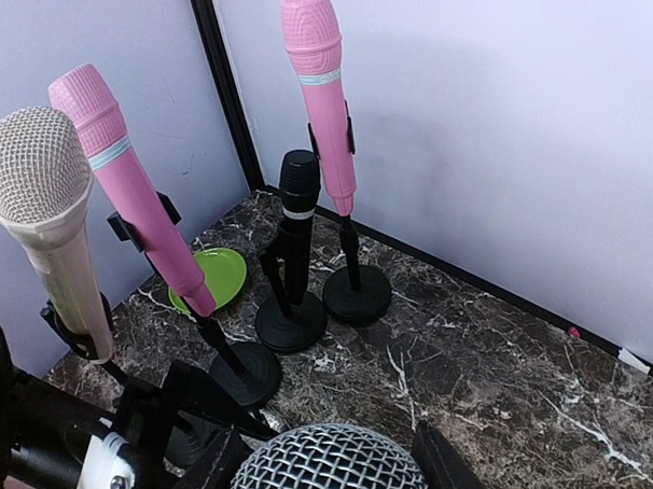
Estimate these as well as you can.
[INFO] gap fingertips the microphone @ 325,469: 27 millimeters.
